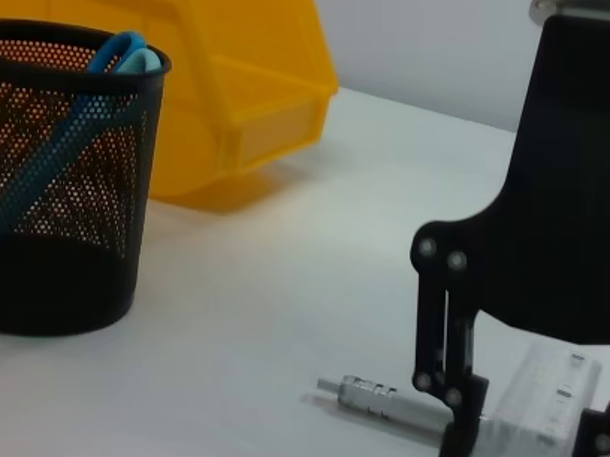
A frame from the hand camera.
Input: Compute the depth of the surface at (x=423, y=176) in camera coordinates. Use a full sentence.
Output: The camera's distance to the surface at (x=423, y=176) comes out to 636mm.
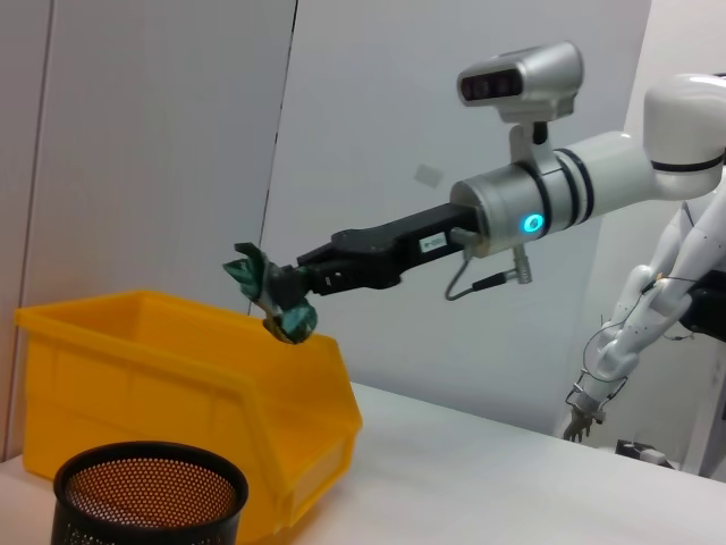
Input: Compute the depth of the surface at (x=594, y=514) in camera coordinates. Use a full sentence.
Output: The camera's distance to the surface at (x=594, y=514) comes out to 596mm.
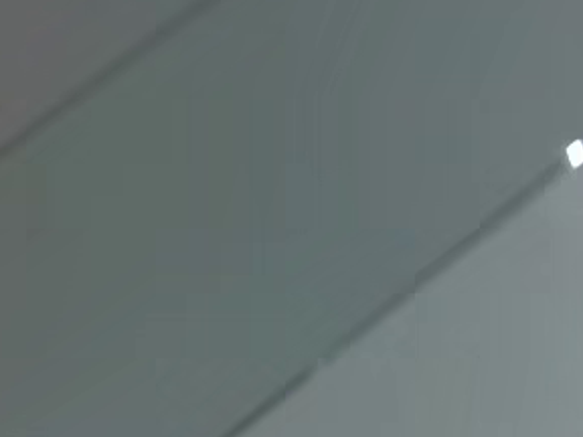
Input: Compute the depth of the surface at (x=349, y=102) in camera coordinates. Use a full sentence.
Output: The camera's distance to the surface at (x=349, y=102) comes out to 673mm.
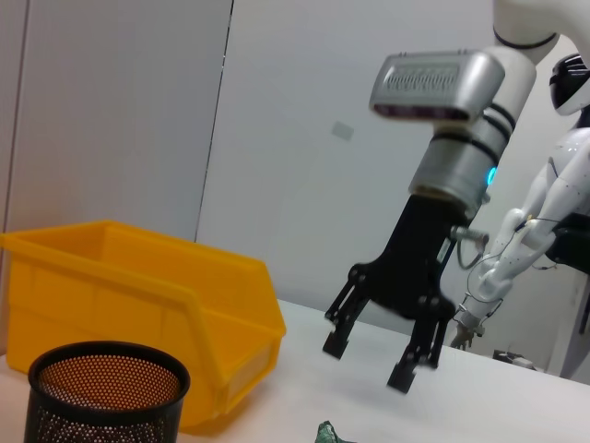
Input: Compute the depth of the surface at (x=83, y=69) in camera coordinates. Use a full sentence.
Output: The camera's distance to the surface at (x=83, y=69) comes out to 541mm.
